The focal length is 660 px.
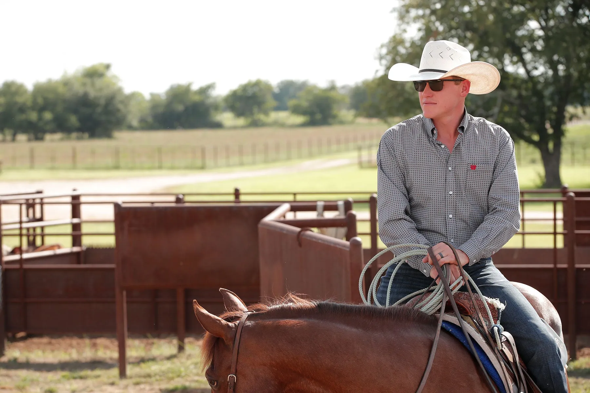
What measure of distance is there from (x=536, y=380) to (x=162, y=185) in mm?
33288

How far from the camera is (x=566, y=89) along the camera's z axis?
97.7 ft

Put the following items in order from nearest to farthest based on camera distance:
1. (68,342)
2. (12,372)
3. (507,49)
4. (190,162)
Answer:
(12,372) → (68,342) → (507,49) → (190,162)

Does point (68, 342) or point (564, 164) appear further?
point (564, 164)

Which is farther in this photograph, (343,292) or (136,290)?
(136,290)

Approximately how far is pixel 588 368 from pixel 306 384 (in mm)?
5604

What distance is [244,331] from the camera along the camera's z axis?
206 centimetres

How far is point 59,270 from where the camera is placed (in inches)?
320

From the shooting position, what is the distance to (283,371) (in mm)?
2039

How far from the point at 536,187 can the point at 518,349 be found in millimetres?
29970

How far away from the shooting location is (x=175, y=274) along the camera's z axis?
6.73 meters

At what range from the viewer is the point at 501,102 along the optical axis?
3027cm

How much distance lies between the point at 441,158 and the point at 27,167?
51.4 metres

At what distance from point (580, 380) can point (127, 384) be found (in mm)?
4404

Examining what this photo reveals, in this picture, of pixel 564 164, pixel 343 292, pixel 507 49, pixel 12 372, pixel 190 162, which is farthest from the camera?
pixel 190 162

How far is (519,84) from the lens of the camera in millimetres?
30906

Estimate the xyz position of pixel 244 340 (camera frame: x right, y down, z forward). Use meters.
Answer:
(-0.16, 0.44, 2.03)

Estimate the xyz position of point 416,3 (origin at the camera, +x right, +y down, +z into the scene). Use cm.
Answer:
(535, -855, 2936)

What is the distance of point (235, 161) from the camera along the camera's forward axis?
58.7 metres

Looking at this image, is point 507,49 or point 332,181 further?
point 332,181

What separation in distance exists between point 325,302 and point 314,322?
0.12 m

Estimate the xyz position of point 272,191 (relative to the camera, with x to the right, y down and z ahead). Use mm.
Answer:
(-1049, -253, 31062)

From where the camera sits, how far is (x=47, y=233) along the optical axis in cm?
933
